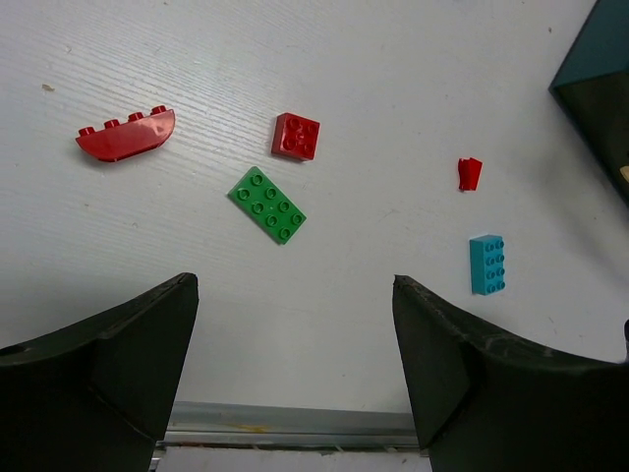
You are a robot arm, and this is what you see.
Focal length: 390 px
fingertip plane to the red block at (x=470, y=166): 238 mm
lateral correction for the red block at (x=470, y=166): right
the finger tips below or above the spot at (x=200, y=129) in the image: below
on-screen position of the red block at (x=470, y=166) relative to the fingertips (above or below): above
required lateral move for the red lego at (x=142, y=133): left
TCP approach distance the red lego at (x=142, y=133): 133 mm
